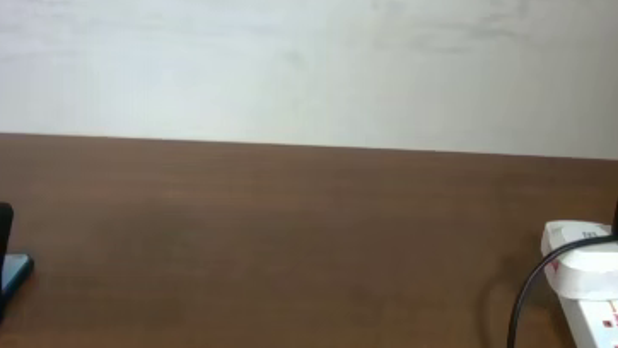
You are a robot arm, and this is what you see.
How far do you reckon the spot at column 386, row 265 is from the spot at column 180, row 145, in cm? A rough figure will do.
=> 31
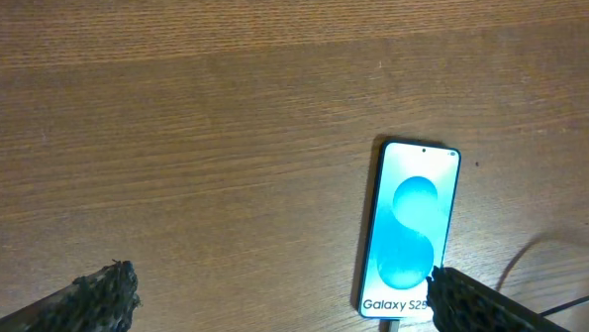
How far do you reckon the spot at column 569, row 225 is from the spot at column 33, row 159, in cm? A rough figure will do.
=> 49
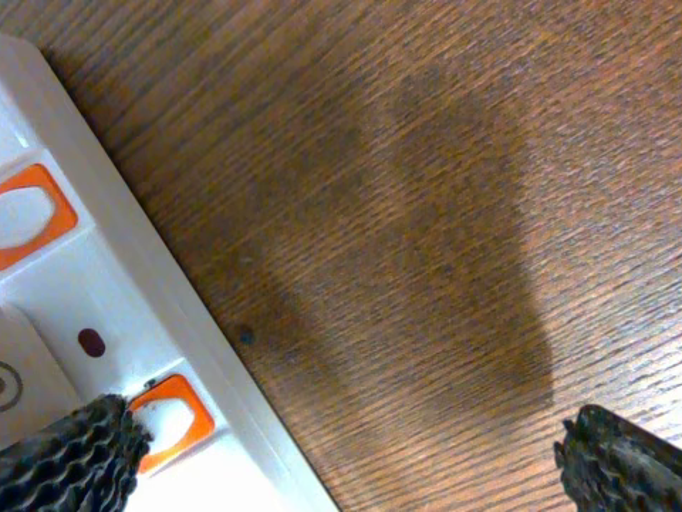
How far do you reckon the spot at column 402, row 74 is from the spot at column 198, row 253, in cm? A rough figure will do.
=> 7
